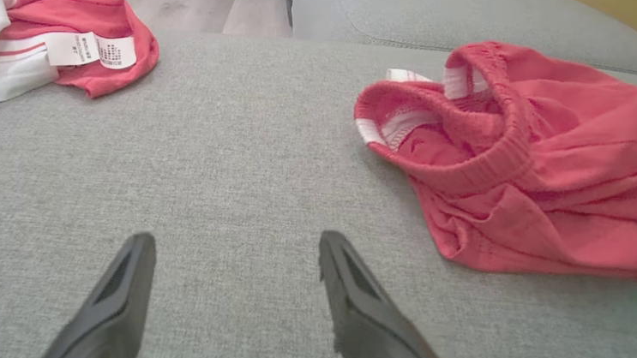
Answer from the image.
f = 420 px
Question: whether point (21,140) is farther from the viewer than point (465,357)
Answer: yes

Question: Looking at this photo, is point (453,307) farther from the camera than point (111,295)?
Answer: yes

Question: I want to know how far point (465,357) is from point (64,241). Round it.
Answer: 7 in

